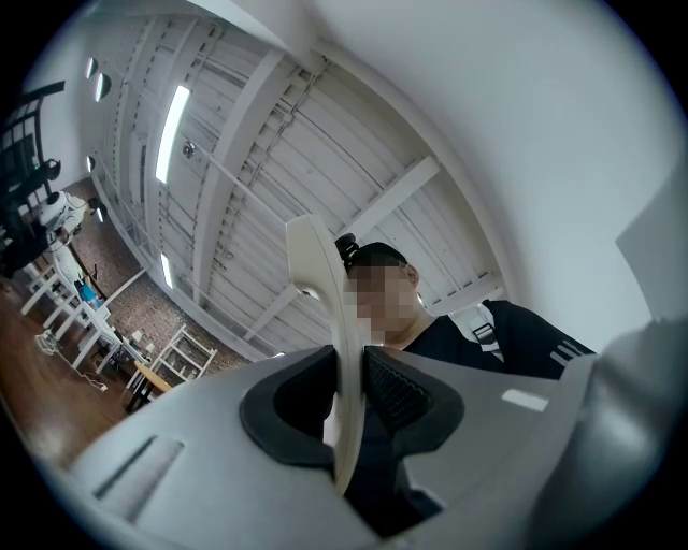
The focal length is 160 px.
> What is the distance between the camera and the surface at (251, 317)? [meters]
Approximately 3.43 metres
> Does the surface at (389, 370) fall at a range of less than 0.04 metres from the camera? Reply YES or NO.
NO
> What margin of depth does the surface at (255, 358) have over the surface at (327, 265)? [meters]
Approximately 3.67 metres
